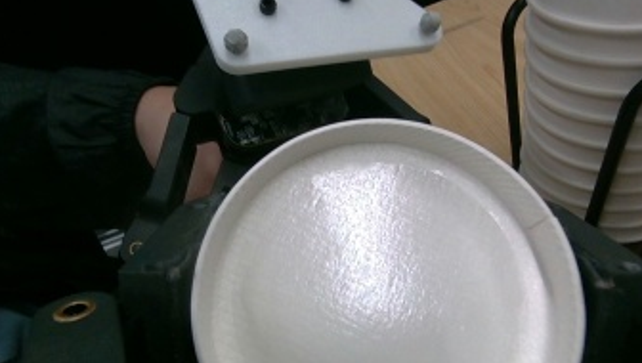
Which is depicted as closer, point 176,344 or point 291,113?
point 176,344

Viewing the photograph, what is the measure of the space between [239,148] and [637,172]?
0.588 ft

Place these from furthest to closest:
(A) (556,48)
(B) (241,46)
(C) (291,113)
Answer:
(A) (556,48) > (C) (291,113) > (B) (241,46)

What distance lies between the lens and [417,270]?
7.4cm

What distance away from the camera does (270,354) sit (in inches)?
2.74

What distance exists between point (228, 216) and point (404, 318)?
3.6 cm

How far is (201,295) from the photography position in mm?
70

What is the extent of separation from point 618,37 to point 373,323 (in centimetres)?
15.4

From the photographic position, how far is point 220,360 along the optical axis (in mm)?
68

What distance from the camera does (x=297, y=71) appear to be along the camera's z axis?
13.4 centimetres

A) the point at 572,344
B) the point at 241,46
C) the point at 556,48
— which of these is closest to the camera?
the point at 572,344

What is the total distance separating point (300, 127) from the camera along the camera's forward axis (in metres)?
0.15

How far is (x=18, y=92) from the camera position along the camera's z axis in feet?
0.86

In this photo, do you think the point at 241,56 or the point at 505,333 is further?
the point at 241,56

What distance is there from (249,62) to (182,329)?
6.5 centimetres

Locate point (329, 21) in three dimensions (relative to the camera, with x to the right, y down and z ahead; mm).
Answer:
(2, -42, 112)

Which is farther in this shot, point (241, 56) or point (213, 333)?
point (241, 56)

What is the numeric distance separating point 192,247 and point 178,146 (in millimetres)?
81

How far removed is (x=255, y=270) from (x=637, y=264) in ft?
0.22

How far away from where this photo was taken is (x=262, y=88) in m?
0.14

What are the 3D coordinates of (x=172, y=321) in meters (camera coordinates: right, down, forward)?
(-0.024, 0.023, 0.068)

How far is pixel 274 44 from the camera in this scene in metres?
0.11

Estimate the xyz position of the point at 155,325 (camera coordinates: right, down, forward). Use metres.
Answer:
(-0.027, 0.024, 0.068)
